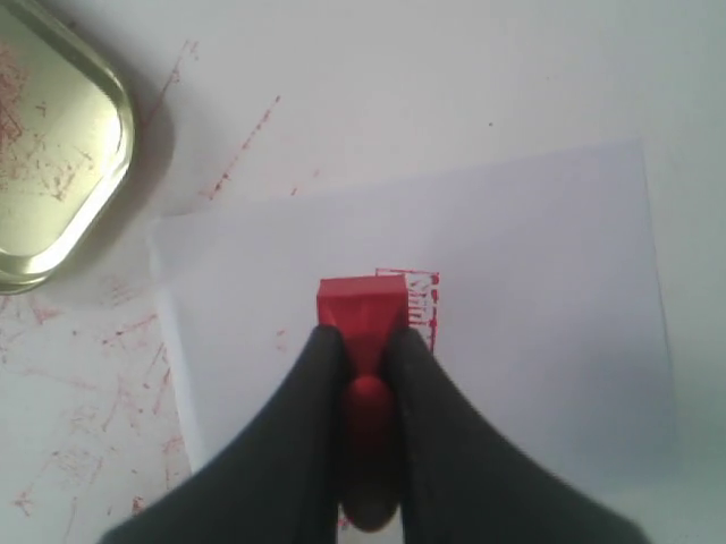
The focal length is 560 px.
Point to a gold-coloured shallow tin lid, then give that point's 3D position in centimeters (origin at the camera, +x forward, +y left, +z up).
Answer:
(52, 180), at (18.3, 10.0, 2.2)

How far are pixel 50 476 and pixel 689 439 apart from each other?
0.693 ft

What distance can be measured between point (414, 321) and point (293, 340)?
0.04 m

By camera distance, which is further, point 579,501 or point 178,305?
point 178,305

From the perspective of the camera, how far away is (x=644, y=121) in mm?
172

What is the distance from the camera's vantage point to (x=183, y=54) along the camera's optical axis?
0.18 m

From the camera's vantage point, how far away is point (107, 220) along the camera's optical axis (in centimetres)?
18.5

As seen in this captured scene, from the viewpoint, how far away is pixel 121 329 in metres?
0.19

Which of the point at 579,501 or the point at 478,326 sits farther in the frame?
the point at 478,326

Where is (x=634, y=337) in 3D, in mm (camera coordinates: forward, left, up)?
(177, -86, -28)

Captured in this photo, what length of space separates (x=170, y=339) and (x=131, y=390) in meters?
0.02

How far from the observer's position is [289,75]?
179 millimetres

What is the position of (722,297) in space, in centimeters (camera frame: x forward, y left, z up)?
(17.4, -11.1, -1.5)

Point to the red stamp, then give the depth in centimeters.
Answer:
[361,308], 11.5 centimeters

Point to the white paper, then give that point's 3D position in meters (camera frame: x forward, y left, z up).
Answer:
(534, 317), at (0.179, -0.055, -0.022)

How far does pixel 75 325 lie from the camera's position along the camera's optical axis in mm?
188

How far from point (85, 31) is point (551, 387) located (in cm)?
18.9

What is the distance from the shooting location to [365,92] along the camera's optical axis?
0.584ft

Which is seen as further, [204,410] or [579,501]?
[204,410]

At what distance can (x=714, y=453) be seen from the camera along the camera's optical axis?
177 millimetres
